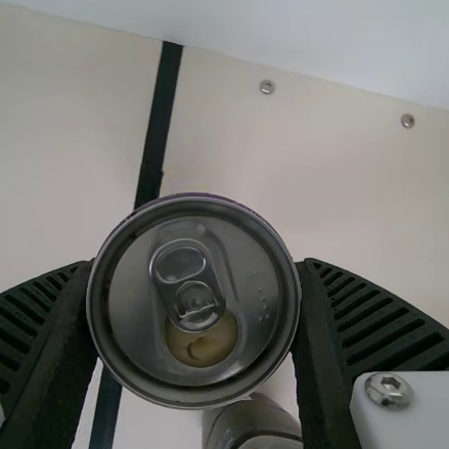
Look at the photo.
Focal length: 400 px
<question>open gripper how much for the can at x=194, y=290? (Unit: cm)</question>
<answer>The physical width of the can at x=194, y=290 comes out to 5.3 cm.</answer>
